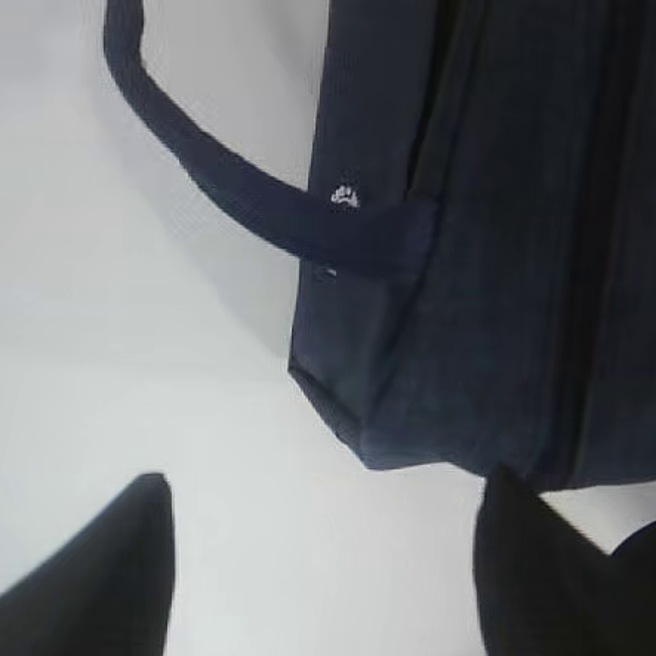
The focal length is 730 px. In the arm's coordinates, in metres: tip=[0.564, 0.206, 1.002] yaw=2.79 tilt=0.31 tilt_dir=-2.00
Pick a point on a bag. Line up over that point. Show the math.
Bag: at (535, 252)
Where the gripper would land: (304, 363)
Gap right in the picture ≈ 0.054 m
Gap up in the picture ≈ 0.048 m
Picture right, in the arm's axes = (cos(yaw), sin(yaw)) = (cos(2.79), sin(2.79)) = (-0.939, 0.344)
Picture up, in the arm's axes = (-sin(yaw), cos(yaw)) = (-0.344, -0.939)
Move = gap right × picture right + gap up × picture up = 0.054 × (-0.939, 0.344) + 0.048 × (-0.344, -0.939) = (-0.067, -0.026) m
New position = tip + move = (0.564, 0.206) + (-0.067, -0.026) = (0.497, 0.180) m
Distance to move = √((-0.067)² + (-0.026)²) = 0.072 m
Lined up before moving (within 0.02 m)? 0.072 ≥ 0.02, so no
